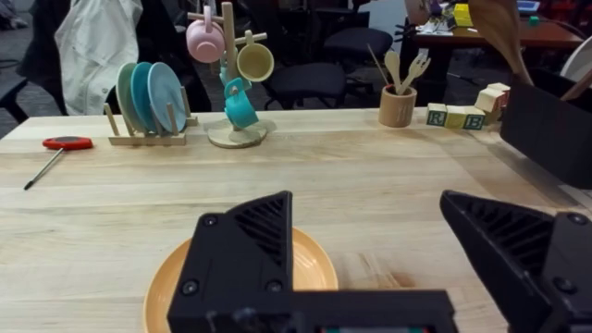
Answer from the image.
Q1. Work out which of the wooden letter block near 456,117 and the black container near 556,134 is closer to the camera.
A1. black container

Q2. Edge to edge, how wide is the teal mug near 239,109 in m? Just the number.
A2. 0.039

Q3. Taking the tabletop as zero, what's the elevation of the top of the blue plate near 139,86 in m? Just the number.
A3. 0.092

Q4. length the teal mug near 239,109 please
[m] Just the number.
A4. 0.073

